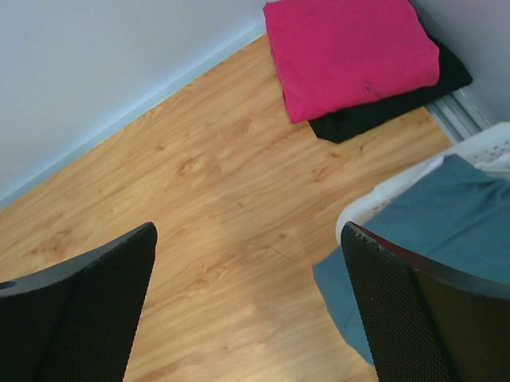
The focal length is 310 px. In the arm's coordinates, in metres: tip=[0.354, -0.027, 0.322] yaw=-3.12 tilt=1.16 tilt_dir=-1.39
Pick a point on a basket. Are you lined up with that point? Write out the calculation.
Basket: at (486, 150)
Where the gripper would land, going straight down: (326, 258)
Error right in the picture ≈ 0.178 m
Error up in the picture ≈ 0.101 m
Picture right, in the arm's axes = (cos(yaw), sin(yaw)) = (cos(-3.12), sin(-3.12)) = (-1.000, -0.022)
Picture up, in the arm's axes = (-sin(yaw), cos(yaw)) = (0.022, -1.000)
Move = error right × picture right + error up × picture up = 0.178 × (-1.000, -0.022) + 0.101 × (0.022, -1.000) = (-0.176, -0.105) m
Goal = tip + move = (0.354, -0.027) + (-0.176, -0.105) = (0.178, -0.132) m
Distance to move = √((-0.176)² + (-0.105)²) = 0.205 m
Lined up (within 0.02 m)? 0.205 ≥ 0.02, so no
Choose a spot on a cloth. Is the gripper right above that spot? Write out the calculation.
Cloth: at (344, 53)
Where the gripper would land, going straight down: (326, 258)
Error right in the picture ≈ 0.050 m
Error up in the picture ≈ 0.259 m
Picture right, in the arm's axes = (cos(yaw), sin(yaw)) = (cos(-3.12), sin(-3.12)) = (-1.000, -0.022)
Picture up, in the arm's axes = (-sin(yaw), cos(yaw)) = (0.022, -1.000)
Move = error right × picture right + error up × picture up = 0.050 × (-1.000, -0.022) + 0.259 × (0.022, -1.000) = (-0.044, -0.260) m
Goal = tip + move = (0.354, -0.027) + (-0.044, -0.260) = (0.310, -0.287) m
Distance to move = √((-0.044)² + (-0.260)²) = 0.264 m
Lined up (within 0.02 m)? 0.264 ≥ 0.02, so no
